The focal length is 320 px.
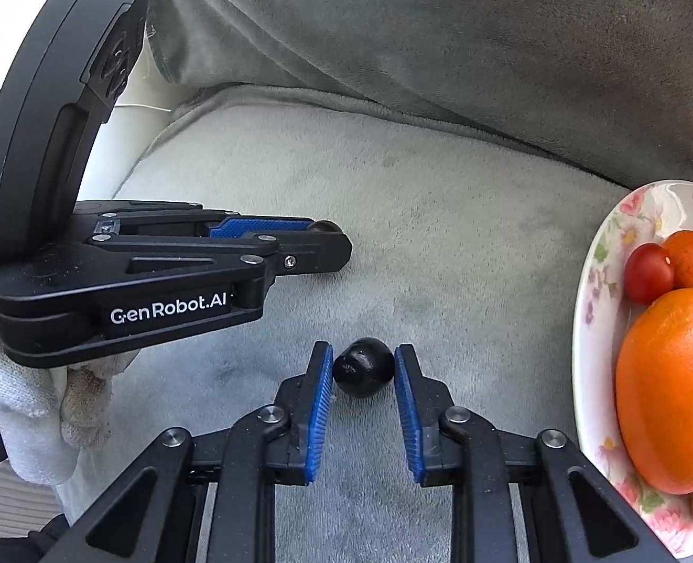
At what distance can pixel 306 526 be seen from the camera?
115 mm

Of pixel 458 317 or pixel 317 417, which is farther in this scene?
pixel 458 317

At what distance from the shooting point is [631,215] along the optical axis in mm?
100

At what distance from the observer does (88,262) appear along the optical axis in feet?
0.207

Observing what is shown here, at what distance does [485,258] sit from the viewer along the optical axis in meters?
0.145

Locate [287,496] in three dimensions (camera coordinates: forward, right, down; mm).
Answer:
(124, -28, 100)

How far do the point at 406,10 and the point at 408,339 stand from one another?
0.164 meters

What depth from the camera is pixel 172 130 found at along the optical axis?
307mm

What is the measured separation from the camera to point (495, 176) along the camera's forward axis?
0.531 ft

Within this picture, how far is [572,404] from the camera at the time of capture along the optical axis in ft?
0.341

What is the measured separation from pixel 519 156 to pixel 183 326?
0.190 meters

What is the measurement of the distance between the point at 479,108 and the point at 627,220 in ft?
0.345

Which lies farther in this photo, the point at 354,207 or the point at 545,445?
the point at 354,207

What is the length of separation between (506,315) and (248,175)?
0.652 feet

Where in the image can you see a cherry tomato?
[649,273]

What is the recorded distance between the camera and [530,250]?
0.138 meters

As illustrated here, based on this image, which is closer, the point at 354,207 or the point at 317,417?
the point at 317,417

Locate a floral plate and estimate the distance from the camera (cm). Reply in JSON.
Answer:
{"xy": [600, 276], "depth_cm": 9.8}

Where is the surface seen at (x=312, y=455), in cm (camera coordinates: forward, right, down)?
(7.3, -0.9, 4.4)
